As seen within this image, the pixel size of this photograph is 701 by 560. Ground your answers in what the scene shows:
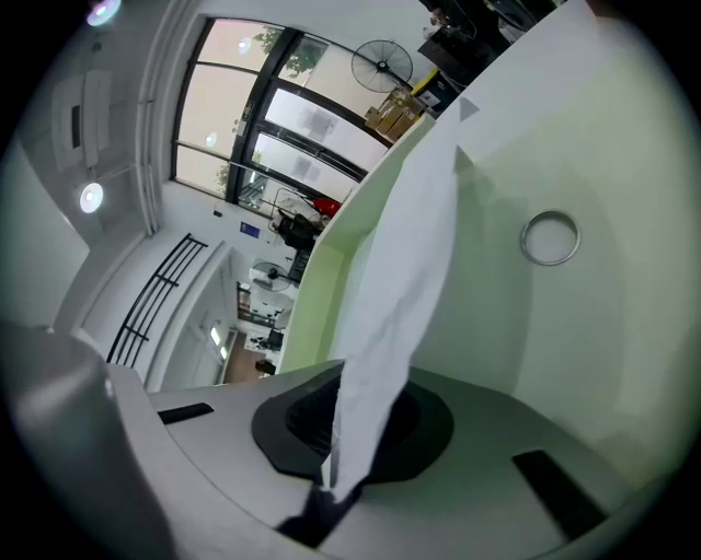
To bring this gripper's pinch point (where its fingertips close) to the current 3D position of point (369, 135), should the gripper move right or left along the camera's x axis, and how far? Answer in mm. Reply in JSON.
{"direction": "right", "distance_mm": 196}

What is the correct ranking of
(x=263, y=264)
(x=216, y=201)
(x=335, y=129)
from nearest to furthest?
(x=335, y=129) < (x=216, y=201) < (x=263, y=264)

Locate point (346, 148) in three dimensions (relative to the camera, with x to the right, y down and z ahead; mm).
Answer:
(-205, -2280, 2431)

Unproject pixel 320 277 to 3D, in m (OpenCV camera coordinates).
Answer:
(-0.050, -0.002, 0.212)

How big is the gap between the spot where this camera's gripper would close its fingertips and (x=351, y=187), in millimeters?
3415

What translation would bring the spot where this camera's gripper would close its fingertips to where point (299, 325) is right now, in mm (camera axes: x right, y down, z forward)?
(-63, 3, 81)

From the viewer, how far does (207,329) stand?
11.256 ft

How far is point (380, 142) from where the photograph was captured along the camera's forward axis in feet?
7.728

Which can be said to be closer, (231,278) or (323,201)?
(323,201)

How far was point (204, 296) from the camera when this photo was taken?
2.813 metres

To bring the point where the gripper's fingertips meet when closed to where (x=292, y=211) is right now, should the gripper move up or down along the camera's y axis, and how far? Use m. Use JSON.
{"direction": "up", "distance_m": 1.280}

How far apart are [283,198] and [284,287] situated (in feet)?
6.807

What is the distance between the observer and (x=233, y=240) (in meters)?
3.333

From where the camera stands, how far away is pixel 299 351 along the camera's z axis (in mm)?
182

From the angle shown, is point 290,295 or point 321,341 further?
point 290,295

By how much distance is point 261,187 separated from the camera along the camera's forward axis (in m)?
2.852

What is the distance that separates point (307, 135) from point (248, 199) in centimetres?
186.3

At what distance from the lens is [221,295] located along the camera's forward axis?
399.8cm

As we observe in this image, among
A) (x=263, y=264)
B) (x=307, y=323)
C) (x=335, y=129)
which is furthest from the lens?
(x=263, y=264)

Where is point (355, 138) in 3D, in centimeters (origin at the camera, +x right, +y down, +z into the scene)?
(-5.2, -239.6, 231.0)

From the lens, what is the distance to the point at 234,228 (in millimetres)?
3112

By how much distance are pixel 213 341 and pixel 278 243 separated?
3.571 meters

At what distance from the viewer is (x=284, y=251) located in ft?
11.869

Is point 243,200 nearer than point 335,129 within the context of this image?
No

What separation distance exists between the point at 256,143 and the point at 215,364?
22.998ft

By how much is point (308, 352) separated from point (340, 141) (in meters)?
3.274

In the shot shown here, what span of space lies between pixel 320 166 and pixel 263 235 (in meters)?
1.906
